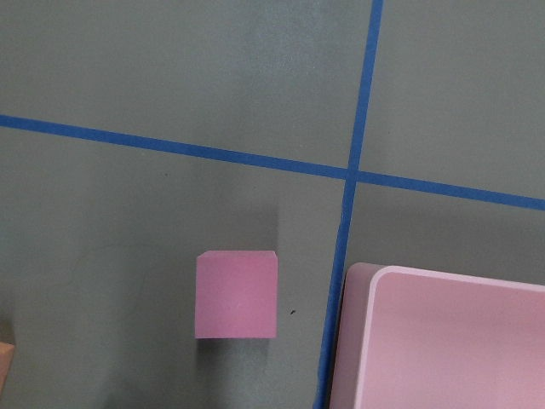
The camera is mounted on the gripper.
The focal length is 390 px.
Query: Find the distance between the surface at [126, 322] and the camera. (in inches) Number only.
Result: 13.8
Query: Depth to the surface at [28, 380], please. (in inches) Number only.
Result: 13.6
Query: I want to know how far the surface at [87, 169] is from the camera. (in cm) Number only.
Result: 35.3
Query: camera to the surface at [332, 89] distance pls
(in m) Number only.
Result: 0.365
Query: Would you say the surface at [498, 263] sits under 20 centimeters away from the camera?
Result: no
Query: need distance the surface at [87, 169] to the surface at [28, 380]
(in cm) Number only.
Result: 19.4
